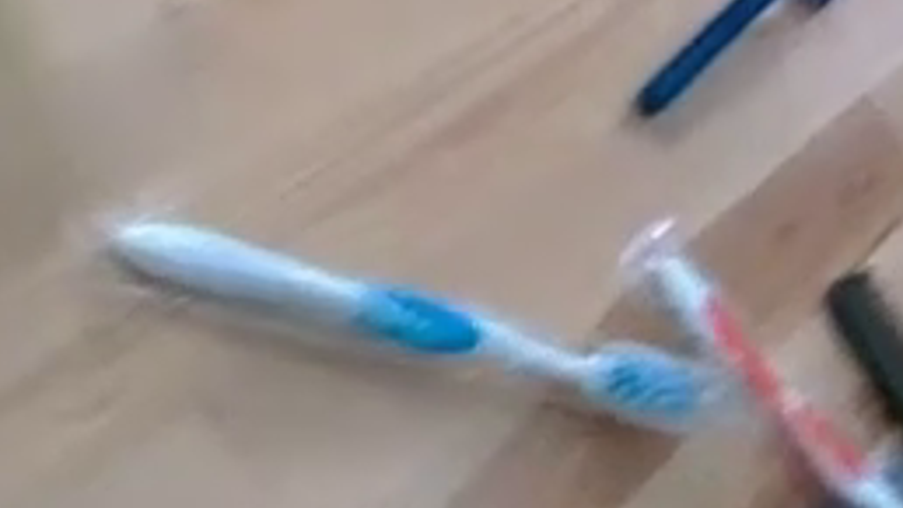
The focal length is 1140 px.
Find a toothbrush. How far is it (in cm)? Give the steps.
Pixel: (652, 387)
Endpoints: (115, 229), (712, 406)
Size in pixels = sqrt((712 - 115)^2 + (406 - 229)^2) = 623 px
Physical size: about 16.5 cm
Distance = focal length * physical size / size in pixels = 1140 * 16.5 / 623 = 30.2 cm
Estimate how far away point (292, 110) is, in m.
0.308
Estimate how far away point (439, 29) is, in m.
0.339
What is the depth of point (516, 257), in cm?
32.5
